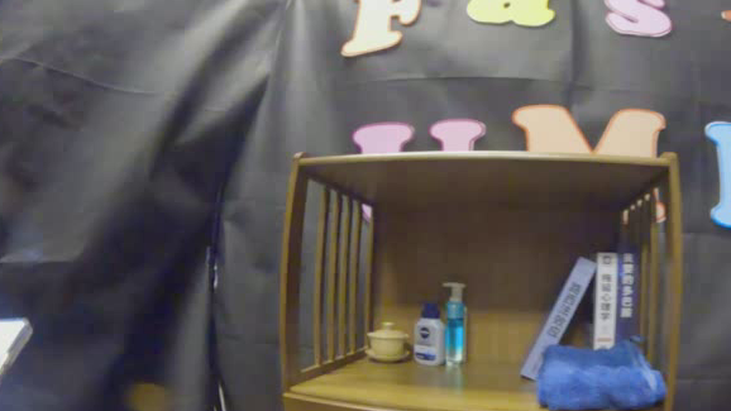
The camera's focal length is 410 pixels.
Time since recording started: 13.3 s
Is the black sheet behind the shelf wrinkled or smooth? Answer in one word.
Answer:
Wrinkled
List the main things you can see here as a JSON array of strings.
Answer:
["wooden shelf", "small lidded cup", "white bottle with a dark blue cap", "clear pump bottle with blue liquid", "books", "blue towel", "colorful letters", "black backdrop"]
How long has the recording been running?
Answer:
13.3 seconds
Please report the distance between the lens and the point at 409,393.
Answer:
Approximately 549 mm.
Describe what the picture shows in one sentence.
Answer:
A wooden shelf holding a small lidded cup, two bottles, some books and a blue cloth stands in front of a black backdrop with colorful letters on it.
